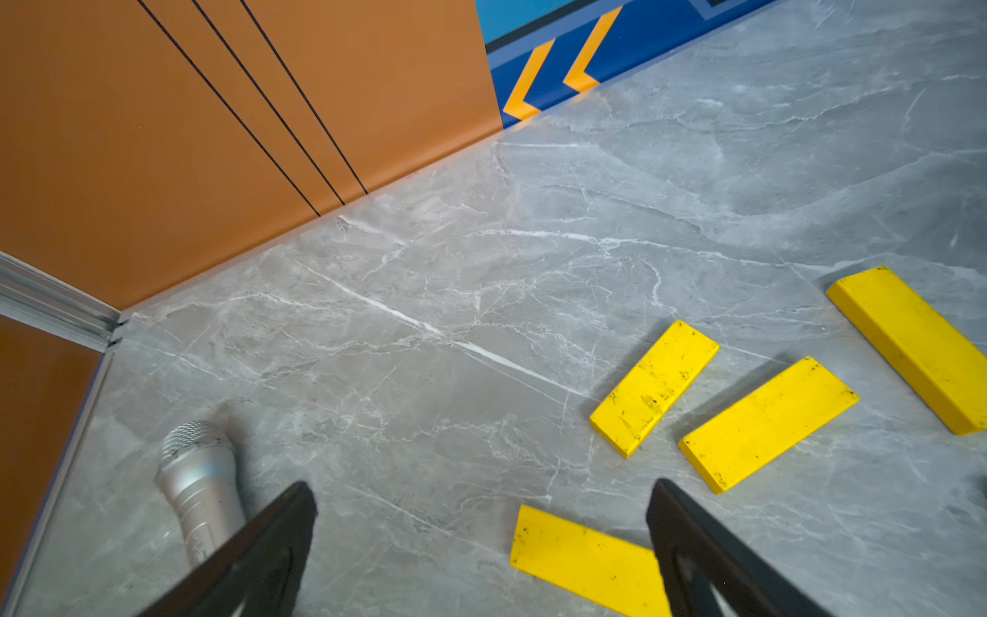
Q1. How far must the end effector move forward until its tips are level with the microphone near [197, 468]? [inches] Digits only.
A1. 4.4

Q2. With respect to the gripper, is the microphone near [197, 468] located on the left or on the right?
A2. left

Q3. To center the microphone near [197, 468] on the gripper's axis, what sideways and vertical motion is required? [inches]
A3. left 8.3 / down 5.1

